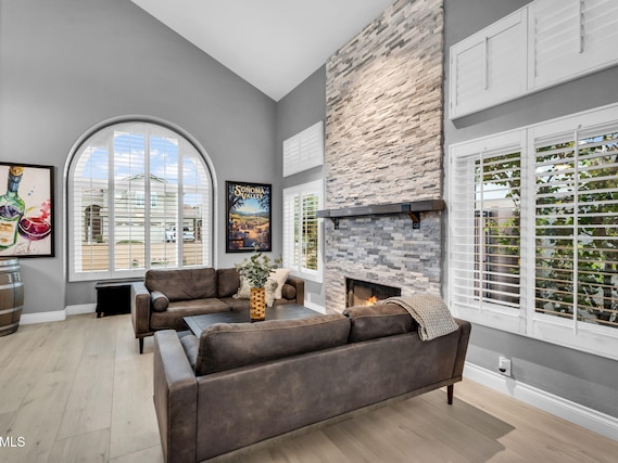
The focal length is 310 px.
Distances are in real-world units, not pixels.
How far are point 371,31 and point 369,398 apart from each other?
166 inches

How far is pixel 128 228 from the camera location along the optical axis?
5215 mm

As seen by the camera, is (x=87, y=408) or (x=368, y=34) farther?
(x=368, y=34)

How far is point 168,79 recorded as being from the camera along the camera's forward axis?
213 inches

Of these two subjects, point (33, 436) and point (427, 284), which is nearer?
point (33, 436)

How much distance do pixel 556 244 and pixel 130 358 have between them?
4.10 meters

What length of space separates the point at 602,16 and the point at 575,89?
453 mm

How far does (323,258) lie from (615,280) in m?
3.43

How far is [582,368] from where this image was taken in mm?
2330

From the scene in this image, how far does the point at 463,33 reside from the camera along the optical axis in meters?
3.06

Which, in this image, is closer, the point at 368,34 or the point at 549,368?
the point at 549,368

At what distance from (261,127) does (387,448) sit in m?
5.75

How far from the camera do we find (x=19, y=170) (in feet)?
14.1

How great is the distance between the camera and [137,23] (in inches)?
203

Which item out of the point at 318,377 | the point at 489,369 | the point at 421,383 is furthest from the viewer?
the point at 489,369

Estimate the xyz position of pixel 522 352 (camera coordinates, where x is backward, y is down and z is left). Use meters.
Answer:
(-2.67, 1.00, -1.75)

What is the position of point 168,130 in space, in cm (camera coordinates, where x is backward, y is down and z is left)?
(-551, -181, 252)

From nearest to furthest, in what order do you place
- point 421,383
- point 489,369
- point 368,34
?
point 421,383 < point 489,369 < point 368,34

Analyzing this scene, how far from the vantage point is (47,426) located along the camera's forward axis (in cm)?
210

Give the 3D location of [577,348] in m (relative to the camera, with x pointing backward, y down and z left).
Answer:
(-2.34, 0.84, -1.91)

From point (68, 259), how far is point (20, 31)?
338 cm

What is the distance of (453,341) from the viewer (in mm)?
2423

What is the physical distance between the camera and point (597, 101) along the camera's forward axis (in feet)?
7.42
